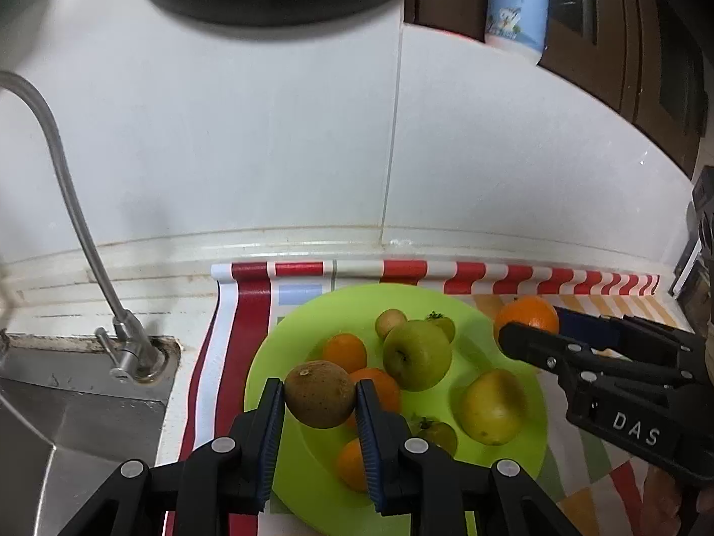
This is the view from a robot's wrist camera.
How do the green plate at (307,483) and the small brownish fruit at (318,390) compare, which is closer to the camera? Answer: small brownish fruit
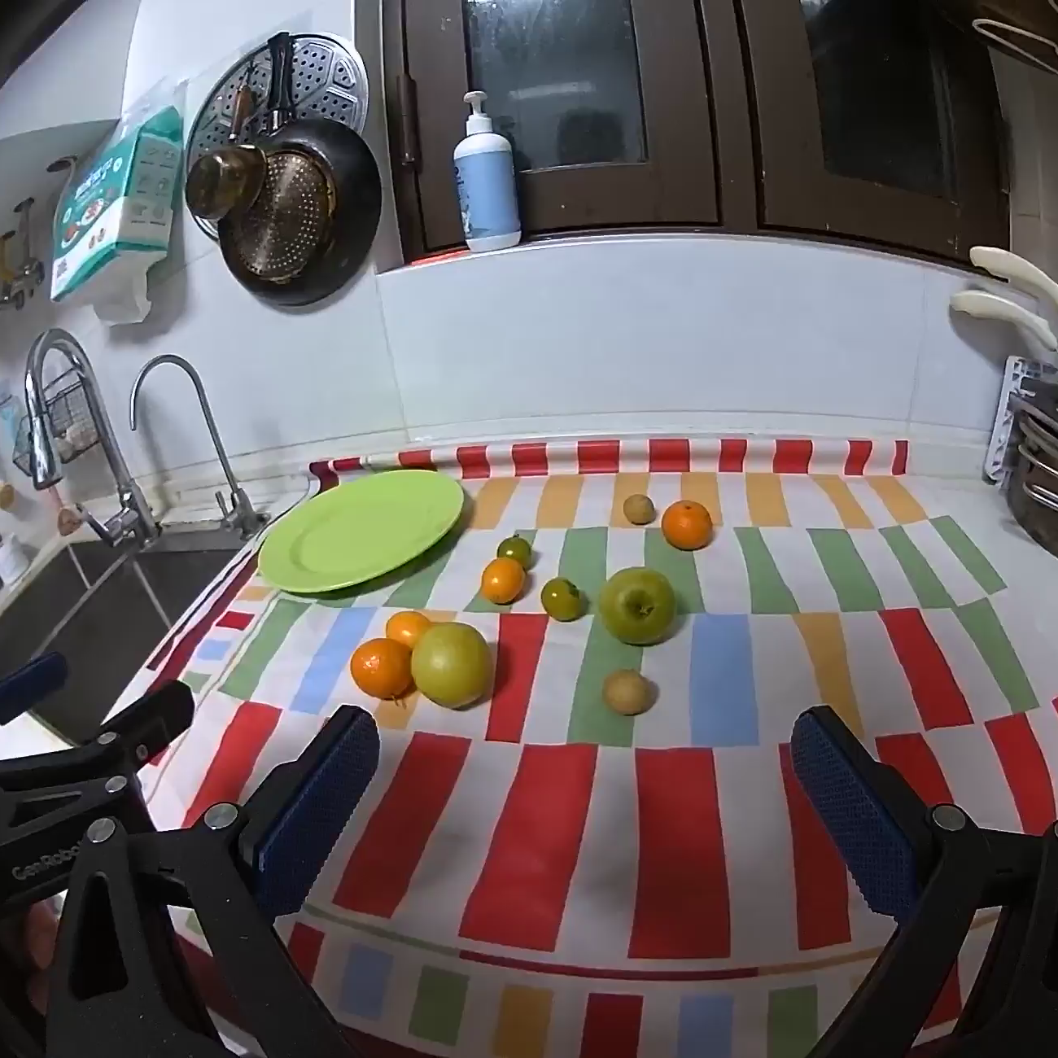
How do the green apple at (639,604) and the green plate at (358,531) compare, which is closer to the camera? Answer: green apple
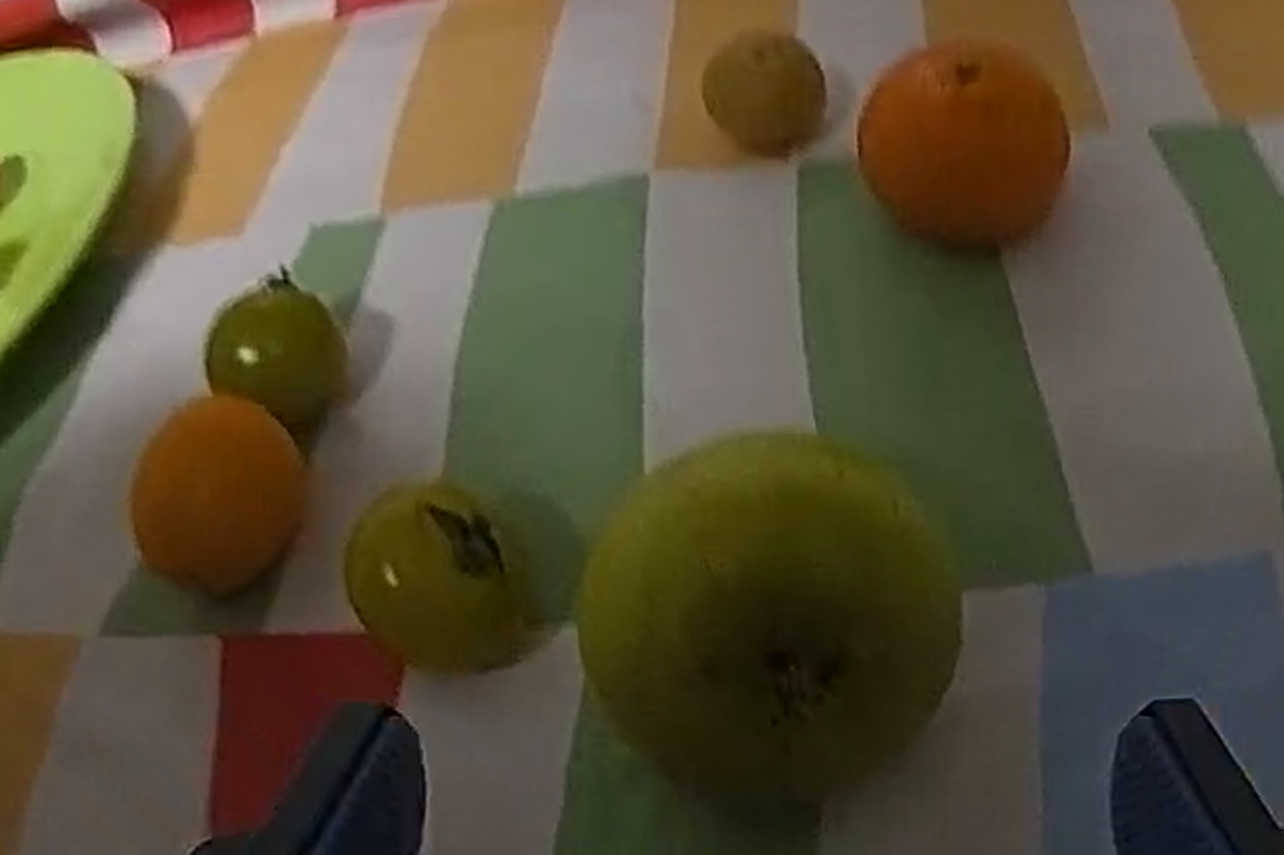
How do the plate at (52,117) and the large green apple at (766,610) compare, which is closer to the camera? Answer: large green apple
